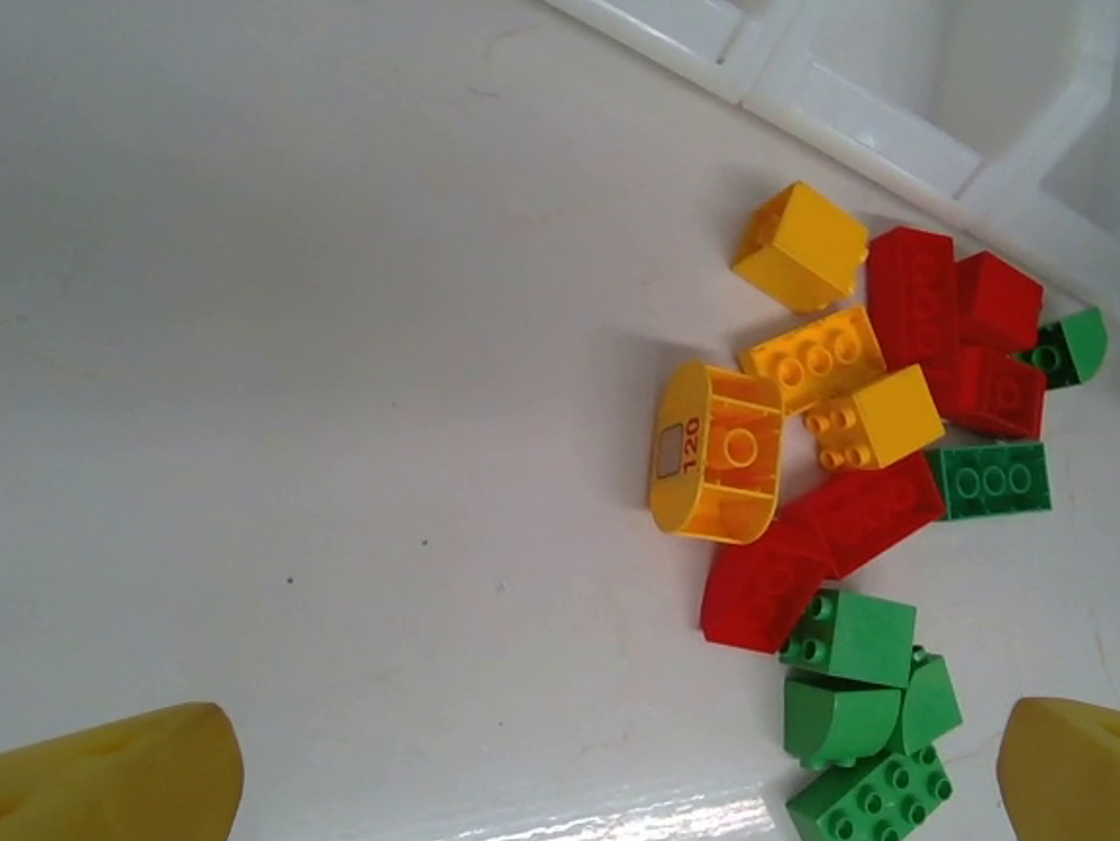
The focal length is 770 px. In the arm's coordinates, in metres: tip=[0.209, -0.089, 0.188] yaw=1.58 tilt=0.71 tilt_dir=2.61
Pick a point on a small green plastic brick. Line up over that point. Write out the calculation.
Small green plastic brick: pixel (856, 812)
Where the gripper would land: (404, 636)
Error right in the picture ≈ 0.169 m
Error up in the picture ≈ -0.072 m
Picture right, in the arm's axes = (cos(yaw), sin(yaw)) = (cos(1.58), sin(1.58)) = (-0.009, 1.000)
Picture up, in the arm's axes = (-sin(yaw), cos(yaw)) = (-1.000, -0.009)
Move = error right * picture right + error up * picture up = 0.169 * (-0.009, 1.000) + (-0.072) * (-1.000, -0.009) = (0.070, 0.170) m
New position = tip + move = (0.209, -0.089) + (0.070, 0.170) = (0.279, 0.081) m
Length of the move = sqrt(0.070^2 + 0.170^2) = 0.184 m
Lined up already (within 0.02 m)? 0.184 >= 0.02, so no
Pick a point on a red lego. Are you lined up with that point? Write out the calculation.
Red lego: pixel (998, 298)
Where the gripper would land: (404, 636)
Error right in the picture ≈ 0.246 m
Error up in the picture ≈ 0.138 m
Picture right, in the arm's axes = (cos(yaw), sin(yaw)) = (cos(1.58), sin(1.58)) = (-0.009, 1.000)
Picture up, in the arm's axes = (-sin(yaw), cos(yaw)) = (-1.000, -0.009)
Move = error right * picture right + error up * picture up = 0.246 * (-0.009, 1.000) + 0.138 * (-1.000, -0.009) = (-0.140, 0.245) m
New position = tip + move = (0.209, -0.089) + (-0.140, 0.245) = (0.069, 0.156) m
Length of the move = sqrt((-0.140)^2 + 0.245^2) = 0.282 m
Lined up (within 0.02 m)? 0.282 >= 0.02, so no
